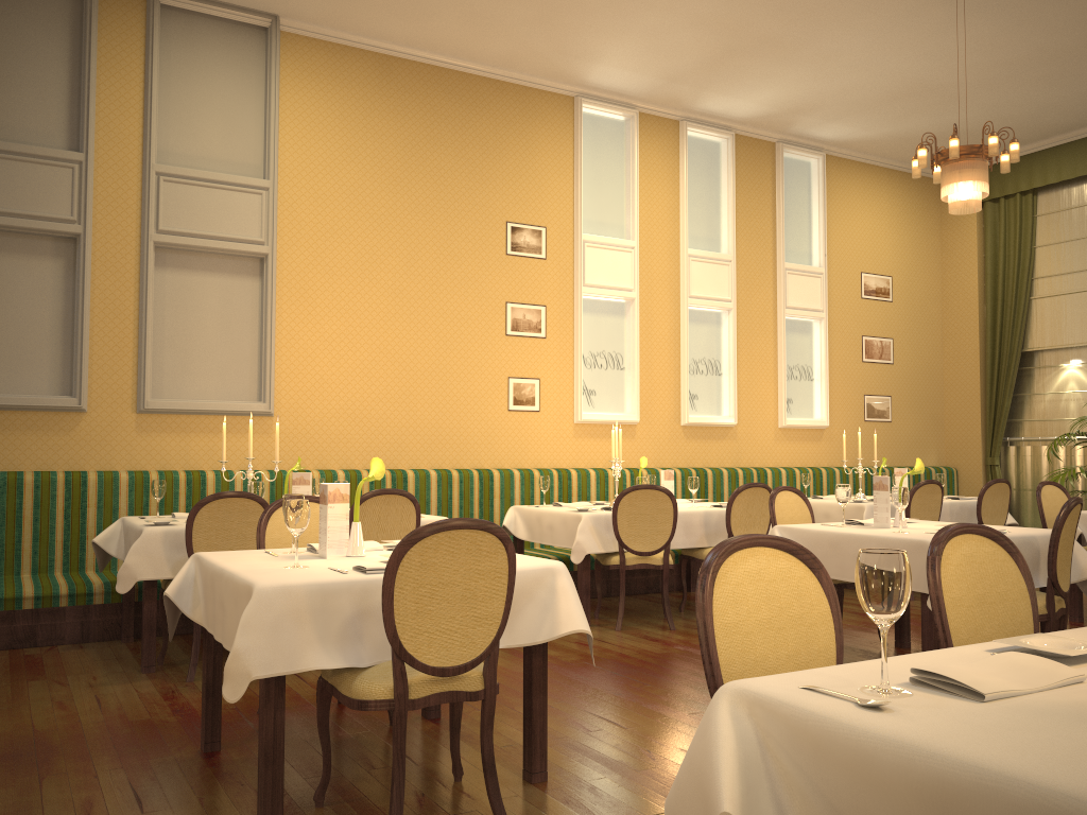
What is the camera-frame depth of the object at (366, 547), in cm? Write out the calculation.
Edge pixels: (306, 549), (384, 546)
Physical size across the line of sight ≈ 31.0 cm
Size in pixels = √((384 - 306)² + (549 - 546)²) = 78 px
Focal length ≈ 940 px
Distance = focal length · physical size / size in pixels = 940 · 31.0 / 78 = 373.6 cm
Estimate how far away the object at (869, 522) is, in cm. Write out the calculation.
Edge pixels: (844, 521), (894, 523)
Physical size across the line of sight ≈ 28.1 cm
Size in pixels = √((894 - 844)² + (523 - 521)²) = 50 px
Distance = focal length · physical size / size in pixels = 940 · 28.1 / 50 = 528.3 cm
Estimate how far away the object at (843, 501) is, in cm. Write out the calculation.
Edge pixels: (844, 483), (842, 525)
Physical size across the line of sight ≈ 23.3 cm
Size in pixels = √((844 - 842)² + (525 - 483)²) = 42 px
Distance = focal length · physical size / size in pixels = 940 · 23.3 / 42 = 521.5 cm
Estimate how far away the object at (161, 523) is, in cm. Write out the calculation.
Edge pixels: (144, 523), (177, 522)
Physical size across the line of sight ≈ 17.6 cm
Size in pixels = √((177 - 144)² + (523 - 522)²) = 33 px
Distance = focal length · physical size / size in pixels = 940 · 17.6 / 33 = 501.3 cm
